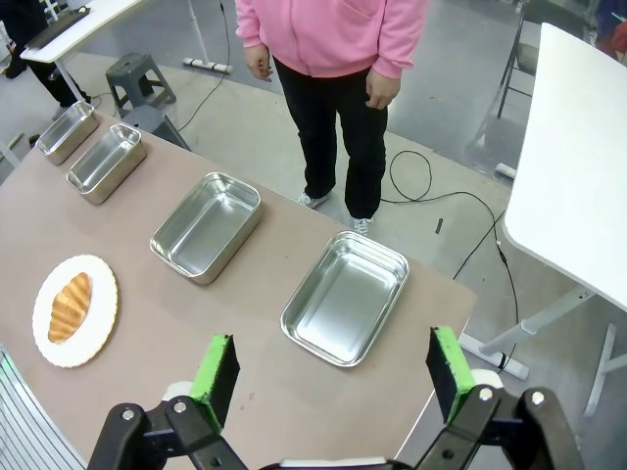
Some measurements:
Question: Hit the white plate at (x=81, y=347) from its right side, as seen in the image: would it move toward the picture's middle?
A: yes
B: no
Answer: B

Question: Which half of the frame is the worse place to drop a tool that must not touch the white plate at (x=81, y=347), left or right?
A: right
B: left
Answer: B

